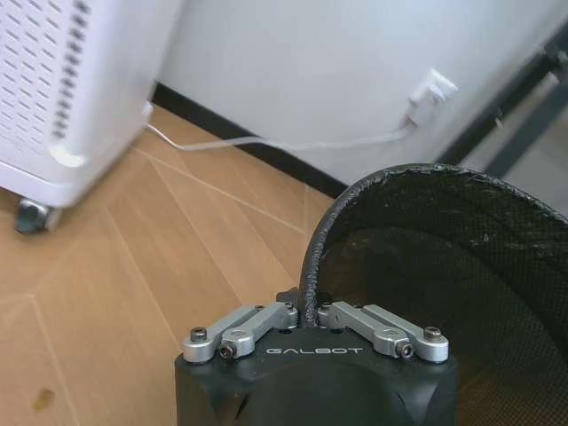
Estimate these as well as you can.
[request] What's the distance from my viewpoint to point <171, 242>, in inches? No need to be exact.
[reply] Roughly 25 in from the viewpoint.
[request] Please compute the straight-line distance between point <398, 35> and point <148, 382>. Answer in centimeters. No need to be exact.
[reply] I'd say 85 cm.
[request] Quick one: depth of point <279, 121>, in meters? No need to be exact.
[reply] Roughly 0.94 m.
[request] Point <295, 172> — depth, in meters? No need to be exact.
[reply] It's 1.02 m away.
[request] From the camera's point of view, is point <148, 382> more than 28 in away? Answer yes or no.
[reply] no
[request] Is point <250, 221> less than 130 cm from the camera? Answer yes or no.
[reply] yes
